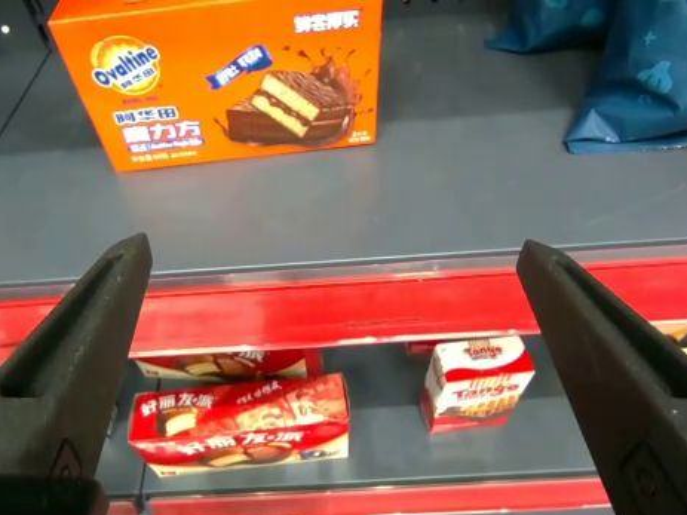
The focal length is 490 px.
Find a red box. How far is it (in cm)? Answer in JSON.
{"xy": [273, 422], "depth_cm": 52.5}
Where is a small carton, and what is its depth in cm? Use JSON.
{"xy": [254, 364], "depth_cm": 62.1}
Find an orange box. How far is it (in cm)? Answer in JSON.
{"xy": [218, 80], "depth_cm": 28.2}
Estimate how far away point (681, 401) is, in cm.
7.6
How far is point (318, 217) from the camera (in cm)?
28.6
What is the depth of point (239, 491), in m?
0.594
